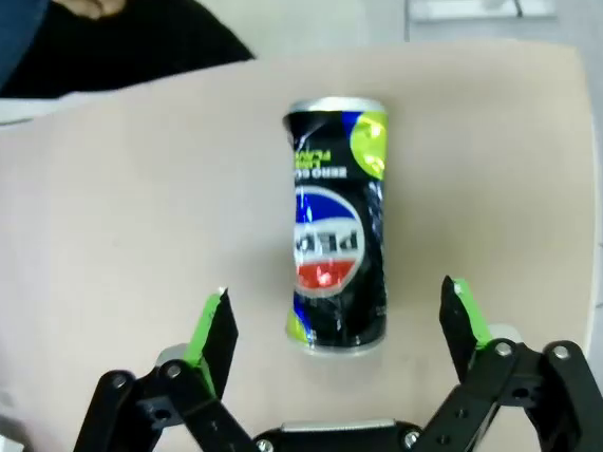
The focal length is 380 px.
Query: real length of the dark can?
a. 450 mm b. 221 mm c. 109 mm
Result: c
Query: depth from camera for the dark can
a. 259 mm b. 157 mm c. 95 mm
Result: b
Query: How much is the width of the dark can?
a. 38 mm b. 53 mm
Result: a
